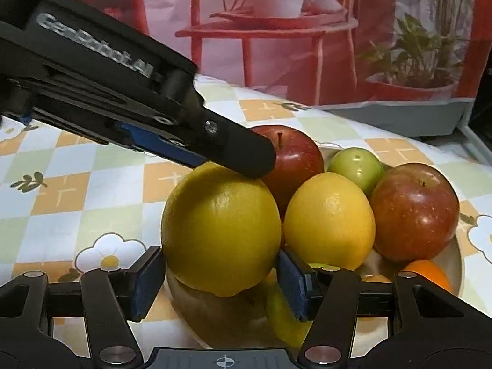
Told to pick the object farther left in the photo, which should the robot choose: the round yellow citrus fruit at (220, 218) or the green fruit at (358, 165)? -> The round yellow citrus fruit
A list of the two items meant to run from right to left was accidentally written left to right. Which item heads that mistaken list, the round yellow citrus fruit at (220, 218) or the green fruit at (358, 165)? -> The round yellow citrus fruit
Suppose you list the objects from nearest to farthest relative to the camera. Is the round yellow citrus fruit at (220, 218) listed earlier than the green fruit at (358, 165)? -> Yes
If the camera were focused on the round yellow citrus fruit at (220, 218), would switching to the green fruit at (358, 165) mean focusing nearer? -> No
